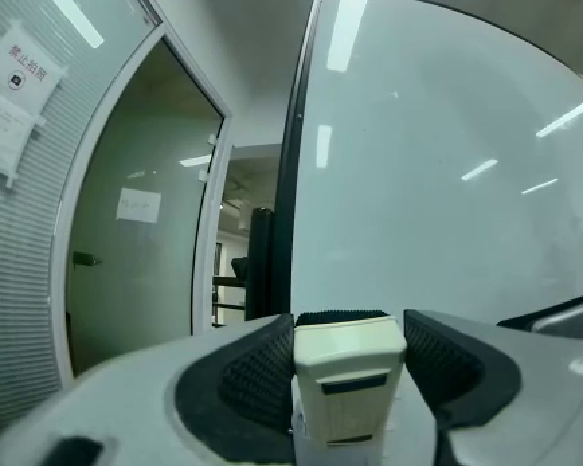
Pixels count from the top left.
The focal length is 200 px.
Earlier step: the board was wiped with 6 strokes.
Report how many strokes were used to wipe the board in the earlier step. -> The board was wiped with 6 strokes.
Check whether the distance from the camera to point [445, 74] is below 50 cm. Format: JSON -> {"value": true}
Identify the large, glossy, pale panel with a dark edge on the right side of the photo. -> A whiteboard
From where this photo was taken, how far away is the eraser near [348, 380] (centimeters)? Format: JSON -> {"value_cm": 7.3}
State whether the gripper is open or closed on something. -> Closed on an object
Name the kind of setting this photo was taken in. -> Indoors, in an office-like room
